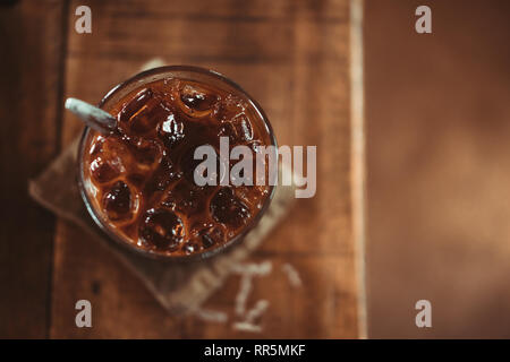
Say the depth of the white straw at (92,115). In mm, please.
Answer: 288 mm
I'd like to know the width of the burlap napkin at (153,272). In mm, please.
Answer: 105 mm
Before the grasp: does the glass rim at (125,240) fit within a 30 mm grip aperture?
Answer: no
What depth would a depth sensor at the camera report for the burlap napkin at (153,272), in mm?
Answer: 355 mm
Judging by the image, how wide do you think the white straw at (92,115) is, in mm?
Answer: 8 mm
I'm about to grab the iced coffee drink at (168,164). How wide is it, in mm?
Answer: 81 mm
